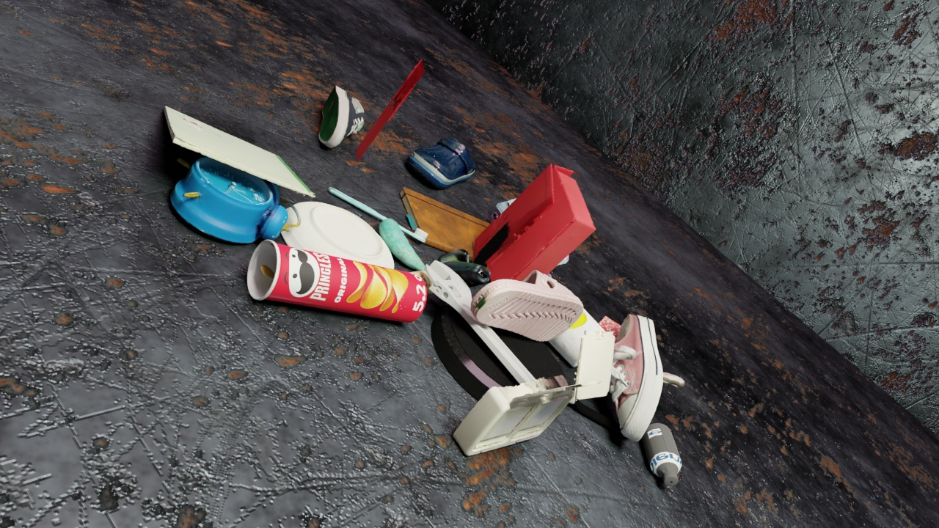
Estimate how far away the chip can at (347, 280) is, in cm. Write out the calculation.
Edge pixels: (247, 267), (428, 295)
True size across the line of sight: about 22.7 cm
Size in pixels = sqrt((428 - 247)^2 + (295 - 267)^2) = 183 px
Focal length: about 670 px
Depth = focal length * true size / size in pixels = 670 * 22.7 / 183 = 83.1 cm
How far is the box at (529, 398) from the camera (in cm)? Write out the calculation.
Edge pixels: (454, 438), (614, 346)
True size across the line of sight: about 21.2 cm
Size in pixels = sqrt((614 - 454)^2 + (438 - 346)^2) = 185 px
Depth = focal length * true size / size in pixels = 670 * 21.2 / 185 = 76.8 cm
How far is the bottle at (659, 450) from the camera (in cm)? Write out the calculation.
Edge pixels: (652, 423), (672, 486)
True size across the line of sight: about 9.8 cm
Size in pixels = sqrt((672 - 652)^2 + (486 - 423)^2) = 66 px
Depth = focal length * true size / size in pixels = 670 * 9.8 / 66 = 99.5 cm
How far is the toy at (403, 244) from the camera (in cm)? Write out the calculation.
Edge pixels: (384, 219), (418, 270)
True size across the line of sight: about 9.7 cm
Size in pixels = sqrt((418 - 384)^2 + (270 - 219)^2) = 61 px
Depth = focal length * true size / size in pixels = 670 * 9.7 / 61 = 106.5 cm
